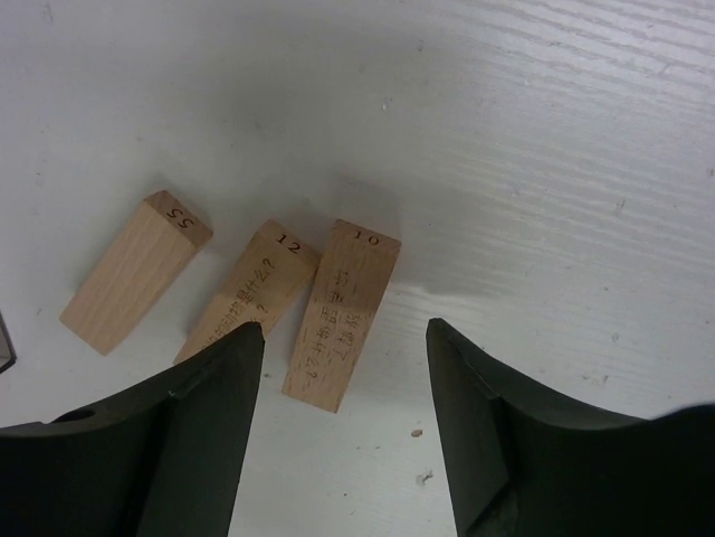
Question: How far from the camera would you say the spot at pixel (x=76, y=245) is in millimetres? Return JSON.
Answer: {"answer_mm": 181}

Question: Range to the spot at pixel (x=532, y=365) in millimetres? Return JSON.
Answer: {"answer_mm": 170}

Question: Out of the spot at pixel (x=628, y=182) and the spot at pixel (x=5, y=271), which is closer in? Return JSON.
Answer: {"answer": "spot at pixel (x=628, y=182)"}

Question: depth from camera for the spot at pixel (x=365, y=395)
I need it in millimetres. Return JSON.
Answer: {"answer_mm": 189}

